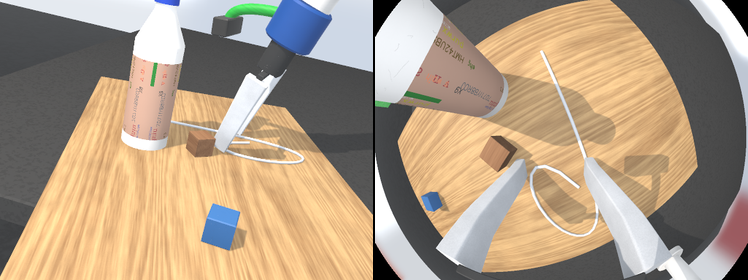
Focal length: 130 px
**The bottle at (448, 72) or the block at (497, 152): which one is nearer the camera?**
bottle

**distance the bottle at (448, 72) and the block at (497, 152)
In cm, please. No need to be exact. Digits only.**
9

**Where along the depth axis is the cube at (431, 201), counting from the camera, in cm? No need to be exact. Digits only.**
13

